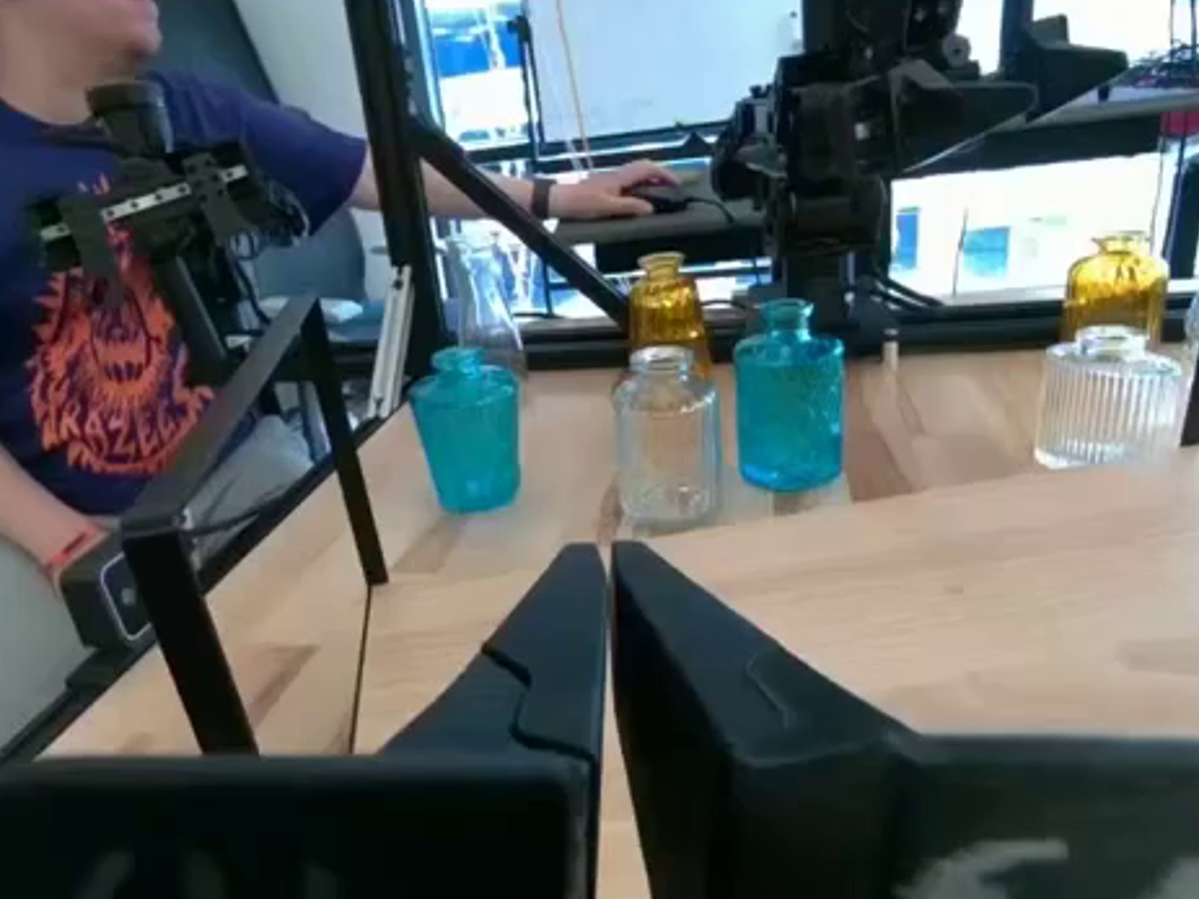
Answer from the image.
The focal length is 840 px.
Input: Which way does the blue vase at (793, 369) slide in the picture if it's pulled away from the amber-yellow vase at (1120, 278), left or right?
Output: left
Input: Packing a shelf left to right in the order shown in the photo, does the blue vase at (793, 369) go in after or before the amber-yellow vase at (1120, 278)?
Output: before
